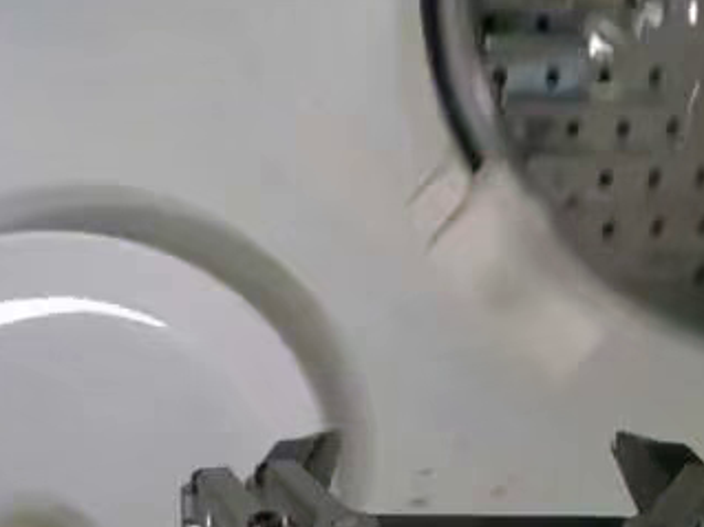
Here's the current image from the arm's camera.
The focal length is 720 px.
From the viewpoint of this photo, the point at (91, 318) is 0.46m away.
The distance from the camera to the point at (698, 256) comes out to 0.33m.
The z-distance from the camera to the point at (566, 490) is 0.51m.
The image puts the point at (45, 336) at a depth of 0.46m.
